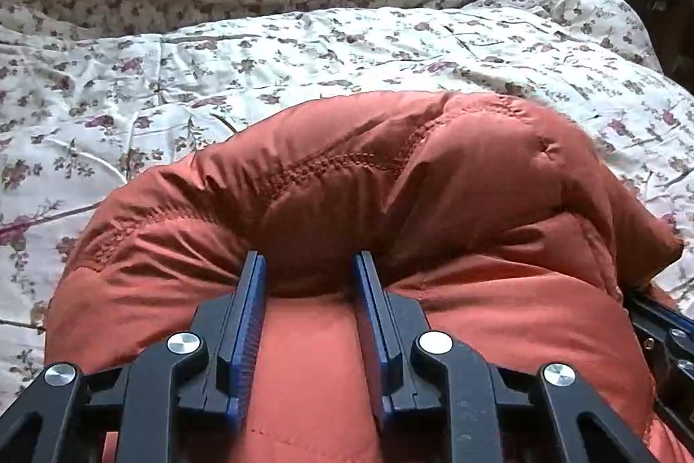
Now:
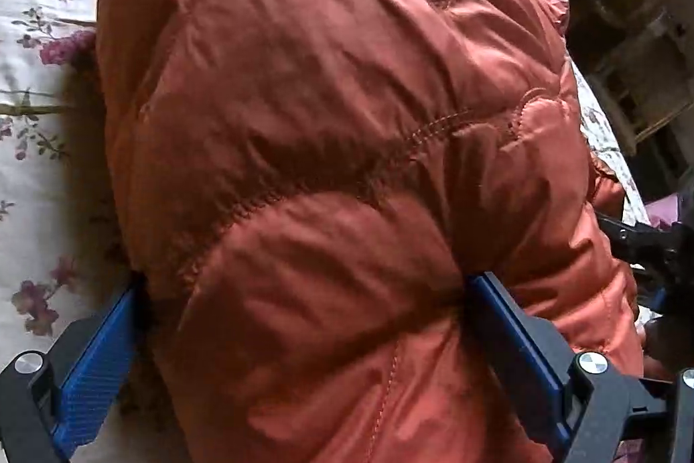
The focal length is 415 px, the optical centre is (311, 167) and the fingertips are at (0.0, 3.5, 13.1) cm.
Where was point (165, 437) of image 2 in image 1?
out of view
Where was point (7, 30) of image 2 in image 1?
[6, 380]
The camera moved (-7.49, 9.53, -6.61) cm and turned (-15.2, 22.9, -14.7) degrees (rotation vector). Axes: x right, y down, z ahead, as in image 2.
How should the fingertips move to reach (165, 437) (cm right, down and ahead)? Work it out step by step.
Same point in image 1: out of view, so can't triangulate
Estimated depth ≈ 12.0 cm
Right of the camera ≈ -5.3 cm
Down from the camera ≈ 9.7 cm
Offset = (right, down, depth) − fingertips = (-5.3, 9.7, 12.0) − (0.0, 3.5, 13.1) = (-5.3, 6.2, -1.1) cm
Is that point where the fingertips would close? no
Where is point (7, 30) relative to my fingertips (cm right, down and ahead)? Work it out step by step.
Same point in image 1: (6, 380)
Lens distortion: too large to triangulate
Estimated depth ≈ 15.6 cm
Right of the camera ≈ -15.1 cm
Down from the camera ≈ -6.8 cm
Offset = (right, down, depth) − fingertips = (-15.1, -6.8, 15.6) − (0.0, 3.5, 13.1) = (-15.1, -10.3, 2.5) cm
Is that point where the fingertips would close? no
